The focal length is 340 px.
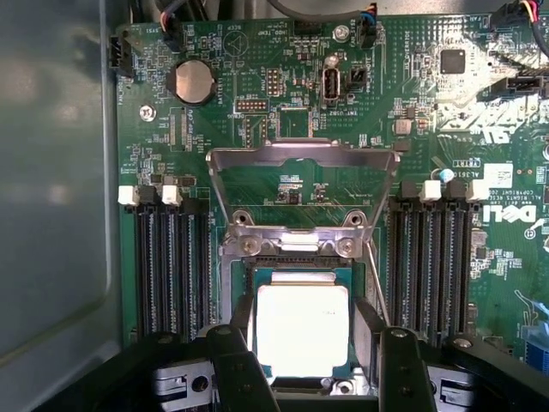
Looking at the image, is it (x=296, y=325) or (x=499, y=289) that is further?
(x=499, y=289)

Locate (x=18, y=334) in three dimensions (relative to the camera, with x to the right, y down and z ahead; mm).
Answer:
(-86, 42, 113)

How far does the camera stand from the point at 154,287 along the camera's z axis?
168 mm

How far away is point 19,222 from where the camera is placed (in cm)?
11.2

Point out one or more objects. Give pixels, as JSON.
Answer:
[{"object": "raised cover", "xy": [300, 154]}]

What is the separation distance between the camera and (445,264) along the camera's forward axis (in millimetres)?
159

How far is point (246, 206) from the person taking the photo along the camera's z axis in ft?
0.546

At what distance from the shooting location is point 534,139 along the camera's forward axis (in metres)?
0.155

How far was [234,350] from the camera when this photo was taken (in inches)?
3.69

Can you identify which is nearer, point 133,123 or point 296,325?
point 296,325

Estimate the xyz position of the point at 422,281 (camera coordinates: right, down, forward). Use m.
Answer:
(0.071, 0.034, 0.160)

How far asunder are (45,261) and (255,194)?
9.1 cm

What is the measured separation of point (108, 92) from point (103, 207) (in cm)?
5.6

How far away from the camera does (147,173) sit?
16.9cm

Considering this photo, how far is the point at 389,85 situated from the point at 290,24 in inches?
2.18

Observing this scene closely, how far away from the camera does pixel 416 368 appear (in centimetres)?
8.4

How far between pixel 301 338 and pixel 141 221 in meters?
0.093
